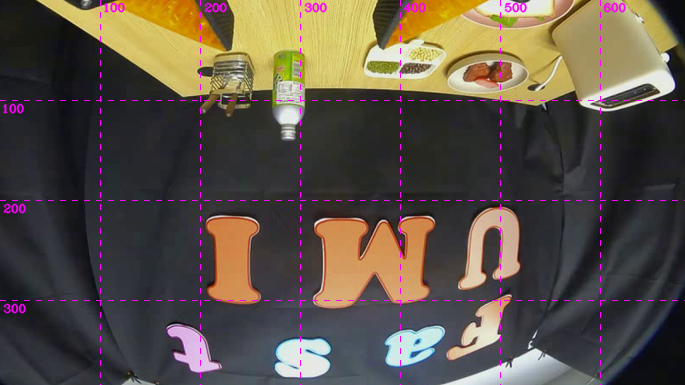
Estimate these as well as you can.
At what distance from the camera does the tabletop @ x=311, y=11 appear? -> Estimated at 35.0 centimeters.
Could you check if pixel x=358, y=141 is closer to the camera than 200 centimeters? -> yes
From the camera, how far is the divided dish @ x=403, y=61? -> 53.0 centimeters from the camera.
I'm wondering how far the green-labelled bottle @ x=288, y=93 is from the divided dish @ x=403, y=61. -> I'd say 26.5 centimeters.
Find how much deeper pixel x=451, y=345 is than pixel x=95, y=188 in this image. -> Depth difference is 31.5 centimeters.
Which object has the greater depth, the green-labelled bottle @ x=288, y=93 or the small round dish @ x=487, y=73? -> The small round dish, by depth.
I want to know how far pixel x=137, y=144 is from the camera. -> About 65.4 centimeters from the camera.
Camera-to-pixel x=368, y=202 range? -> Somewhere near 82.7 centimeters.
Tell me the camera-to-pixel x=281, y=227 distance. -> 77.9 centimeters from the camera.
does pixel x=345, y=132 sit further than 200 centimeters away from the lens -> no
